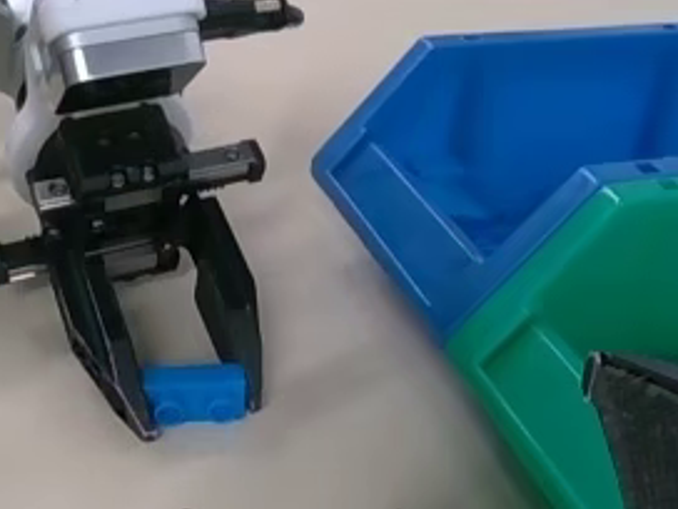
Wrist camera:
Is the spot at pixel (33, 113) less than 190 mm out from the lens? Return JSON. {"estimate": false}
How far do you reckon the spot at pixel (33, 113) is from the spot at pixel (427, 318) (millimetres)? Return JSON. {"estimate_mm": 135}
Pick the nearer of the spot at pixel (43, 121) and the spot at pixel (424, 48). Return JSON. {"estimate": "spot at pixel (43, 121)"}
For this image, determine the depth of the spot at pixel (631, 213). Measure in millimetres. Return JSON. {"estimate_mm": 273}
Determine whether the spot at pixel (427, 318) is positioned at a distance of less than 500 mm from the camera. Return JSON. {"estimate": true}
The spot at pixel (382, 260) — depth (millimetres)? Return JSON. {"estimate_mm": 328}
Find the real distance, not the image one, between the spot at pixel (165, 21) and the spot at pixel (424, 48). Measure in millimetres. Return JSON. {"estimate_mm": 124}
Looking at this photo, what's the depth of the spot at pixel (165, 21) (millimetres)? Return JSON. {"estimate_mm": 273}
